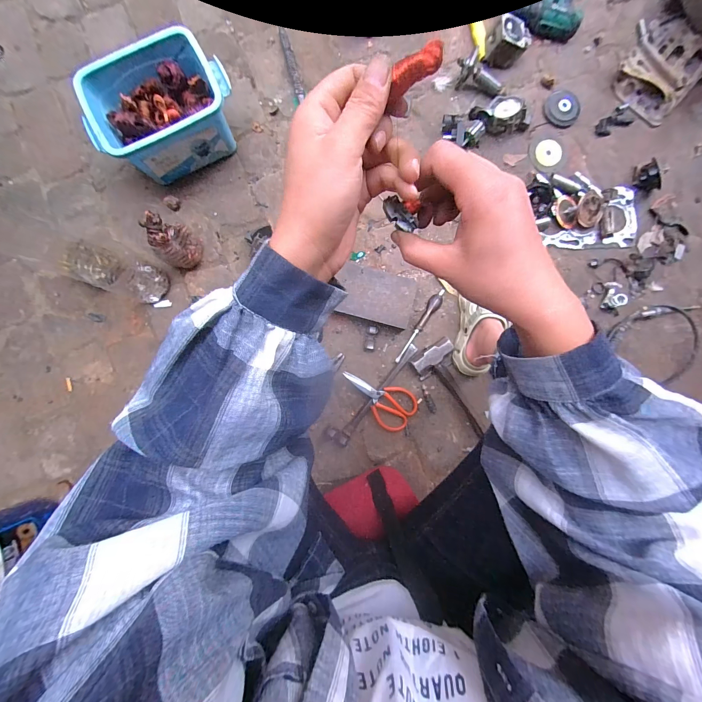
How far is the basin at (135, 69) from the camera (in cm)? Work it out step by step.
Edges: (91, 143), (229, 78)
Actual span ≈ 34.4 cm
Span in the image = √((229 - 91)² + (143 - 78)²) = 153 px
Focal length ≈ 310 px
Distance from the camera = focal length × actual span / span in the image = 310 × 34.4 / 153 = 69.7 cm
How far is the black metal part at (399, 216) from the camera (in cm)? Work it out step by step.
Edges: (384, 199), (414, 231)
Actual span ≈ 3.4 cm
Span in the image = √((414 - 384)² + (231 - 199)²) = 44 px
Distance from the camera = focal length × actual span / span in the image = 310 × 3.4 / 44 = 24.0 cm
